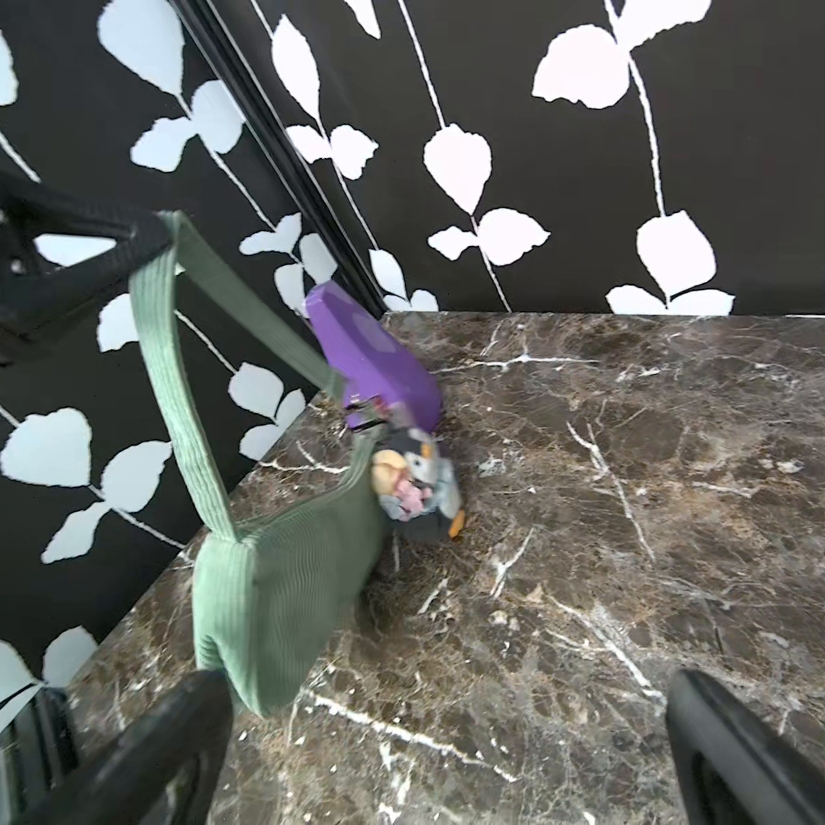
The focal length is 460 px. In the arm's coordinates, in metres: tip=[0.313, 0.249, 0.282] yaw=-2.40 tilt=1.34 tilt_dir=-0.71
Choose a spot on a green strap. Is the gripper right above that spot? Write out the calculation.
Green strap: at (152, 273)
Where the gripper would land: below the picture
Error right in the picture ~ -0.123 m
Error up in the picture ~ 0.168 m
Picture right, in the arm's axes = (cos(yaw), sin(yaw)) = (cos(-2.40), sin(-2.40)) = (-0.737, -0.675)
Picture up, in the arm's axes = (-sin(yaw), cos(yaw)) = (0.675, -0.737)
Move = error right * picture right + error up * picture up = -0.123 * (-0.737, -0.675) + 0.168 * (0.675, -0.737) = (0.204, -0.041) m
New position = tip + move = (0.313, 0.249) + (0.204, -0.041) = (0.517, 0.208) m
Distance to move = sqrt(0.204**2 + (-0.041)**2) = 0.208 m
Lined up (within 0.02 m)? 0.208 >= 0.02, so no
